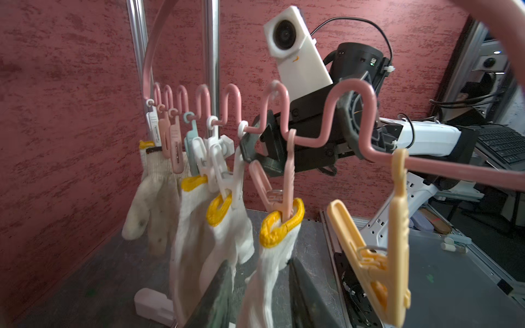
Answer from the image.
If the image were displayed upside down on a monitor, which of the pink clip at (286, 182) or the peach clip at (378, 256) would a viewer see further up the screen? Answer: the peach clip
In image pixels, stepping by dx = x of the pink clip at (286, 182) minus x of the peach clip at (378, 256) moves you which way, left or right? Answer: left
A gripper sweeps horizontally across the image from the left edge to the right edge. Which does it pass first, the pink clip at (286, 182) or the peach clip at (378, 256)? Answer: the pink clip
